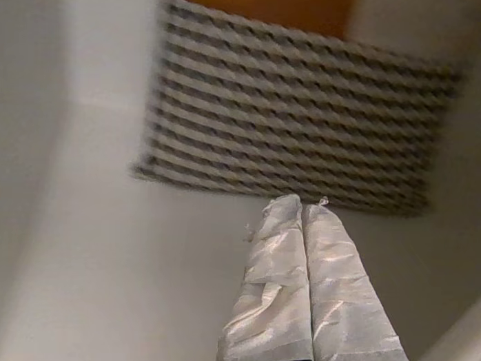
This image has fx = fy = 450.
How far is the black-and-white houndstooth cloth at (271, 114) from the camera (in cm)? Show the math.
True size ≈ 44.3 cm
Edges: (155, 86), (434, 154)
Apparent size = √((434 − 155)² + (154 − 86)²) = 287 px
Depth = focal length × true size ÷ apparent size = 450 × 44.3 ÷ 287 = 69.5 cm
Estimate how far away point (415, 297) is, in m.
0.584
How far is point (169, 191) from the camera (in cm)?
64.5
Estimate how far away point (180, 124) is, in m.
0.659
